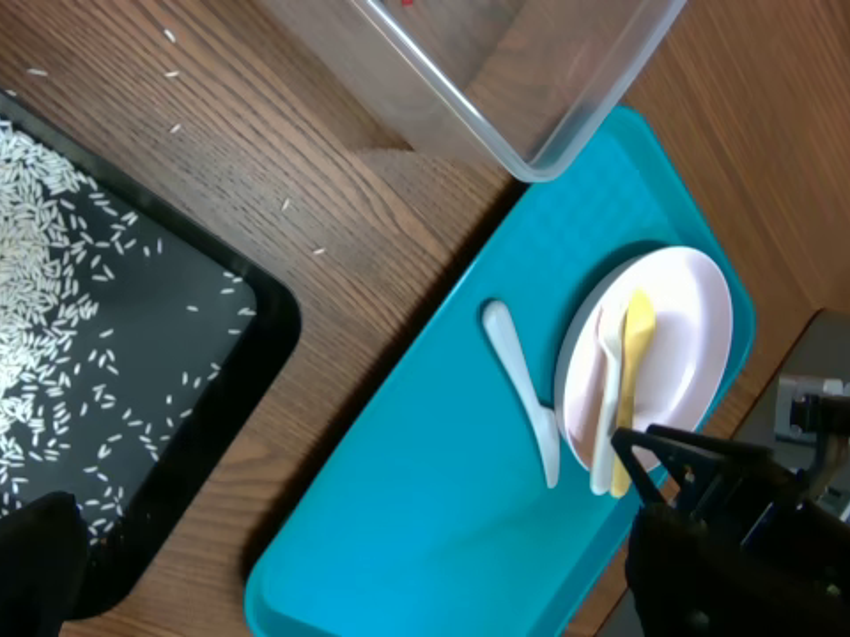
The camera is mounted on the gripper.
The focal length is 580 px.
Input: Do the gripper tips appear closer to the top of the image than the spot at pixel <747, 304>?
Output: no
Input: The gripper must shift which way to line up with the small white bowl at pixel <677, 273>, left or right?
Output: right
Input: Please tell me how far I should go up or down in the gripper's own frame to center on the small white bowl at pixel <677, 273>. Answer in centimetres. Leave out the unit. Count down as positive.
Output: 8.6
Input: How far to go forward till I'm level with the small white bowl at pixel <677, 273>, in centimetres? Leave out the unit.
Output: 33.3
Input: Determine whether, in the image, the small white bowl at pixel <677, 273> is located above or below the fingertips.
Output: above
